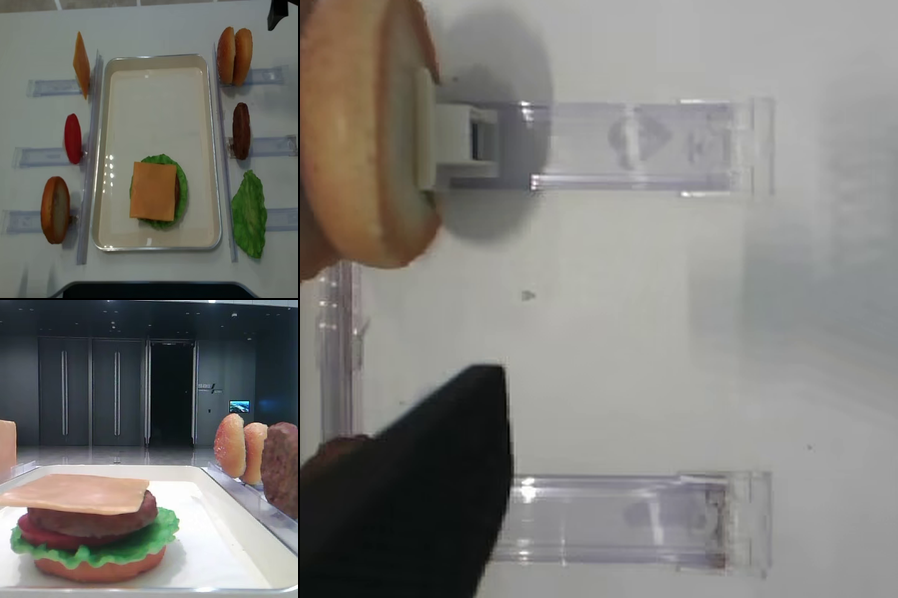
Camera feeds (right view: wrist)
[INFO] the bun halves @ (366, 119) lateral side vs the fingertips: left
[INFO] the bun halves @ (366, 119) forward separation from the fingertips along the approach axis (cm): 9.7
